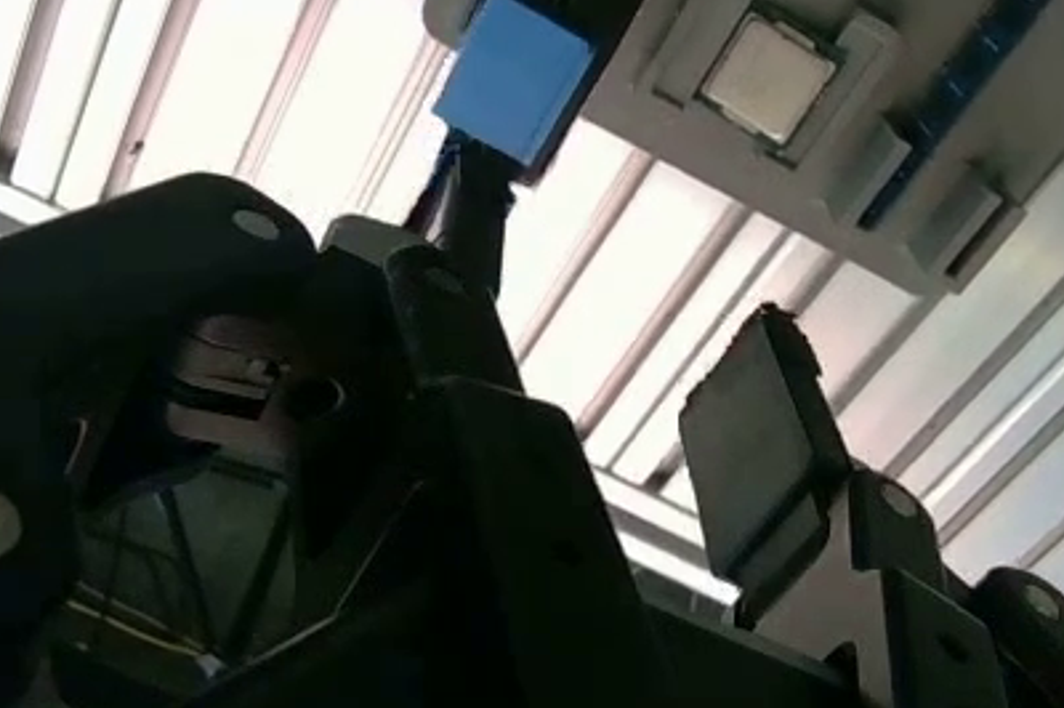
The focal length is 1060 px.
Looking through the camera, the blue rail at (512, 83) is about 8 inches away.
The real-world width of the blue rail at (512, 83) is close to 1 inch.
